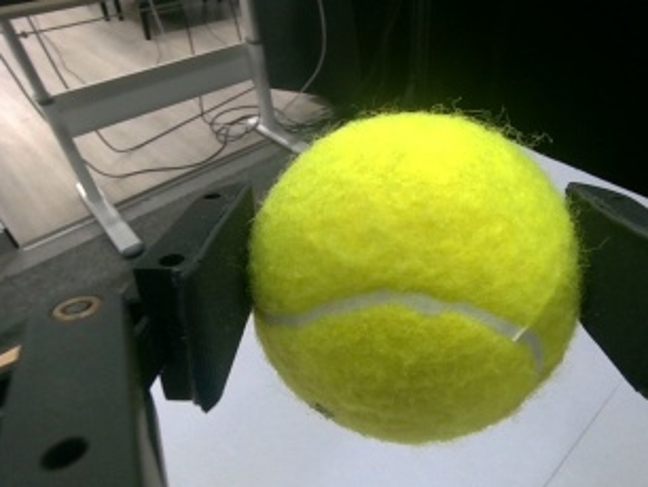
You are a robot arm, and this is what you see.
Query: Measure the width of the tennis ball near (414, 267) from the image. A rough figure will do.
Result: 7 centimeters.
Query: Give the depth of the tennis ball near (414, 267) relative to the camera. A rough figure will do.
Result: 8 centimeters.
